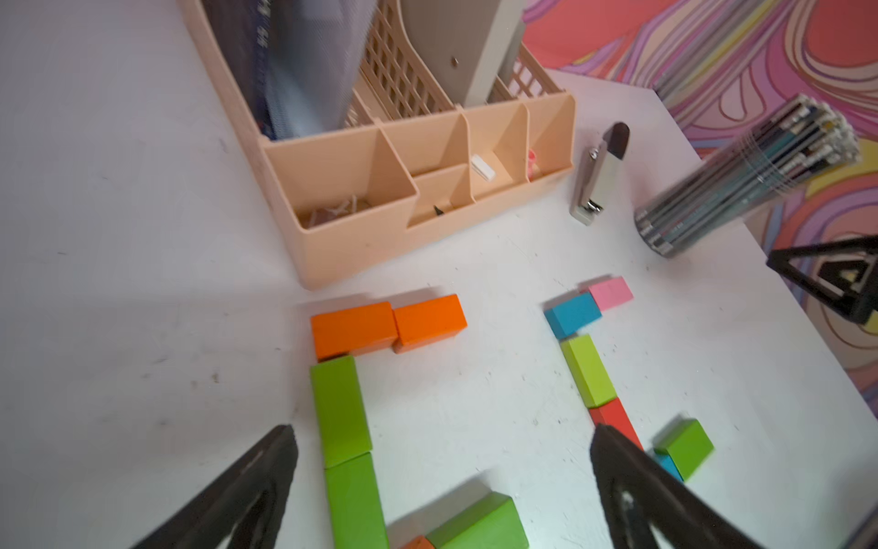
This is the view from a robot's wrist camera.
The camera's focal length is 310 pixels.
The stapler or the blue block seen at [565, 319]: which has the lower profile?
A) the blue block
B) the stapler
A
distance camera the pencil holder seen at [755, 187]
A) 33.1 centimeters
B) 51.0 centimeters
A
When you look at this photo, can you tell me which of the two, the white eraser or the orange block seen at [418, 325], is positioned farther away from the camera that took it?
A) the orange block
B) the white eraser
B
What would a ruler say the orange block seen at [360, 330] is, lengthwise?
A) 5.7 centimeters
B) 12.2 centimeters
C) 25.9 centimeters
A
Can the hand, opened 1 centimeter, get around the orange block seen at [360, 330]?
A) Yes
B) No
B
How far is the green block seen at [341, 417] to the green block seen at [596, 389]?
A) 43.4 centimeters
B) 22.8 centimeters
B
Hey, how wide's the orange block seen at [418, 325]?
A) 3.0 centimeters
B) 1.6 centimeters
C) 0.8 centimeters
A
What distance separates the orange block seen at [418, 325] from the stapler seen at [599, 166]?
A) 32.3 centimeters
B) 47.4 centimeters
A
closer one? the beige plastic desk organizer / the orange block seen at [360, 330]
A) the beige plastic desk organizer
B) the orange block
B
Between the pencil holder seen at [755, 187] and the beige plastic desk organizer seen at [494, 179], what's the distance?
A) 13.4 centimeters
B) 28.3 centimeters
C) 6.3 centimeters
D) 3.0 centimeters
B
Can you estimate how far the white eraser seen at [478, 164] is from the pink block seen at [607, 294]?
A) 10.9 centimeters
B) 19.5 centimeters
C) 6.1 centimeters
B
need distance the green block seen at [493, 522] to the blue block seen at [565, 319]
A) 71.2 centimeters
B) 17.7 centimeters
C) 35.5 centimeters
B
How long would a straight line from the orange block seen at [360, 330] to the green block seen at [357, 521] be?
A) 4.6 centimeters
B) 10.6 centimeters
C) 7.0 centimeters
B
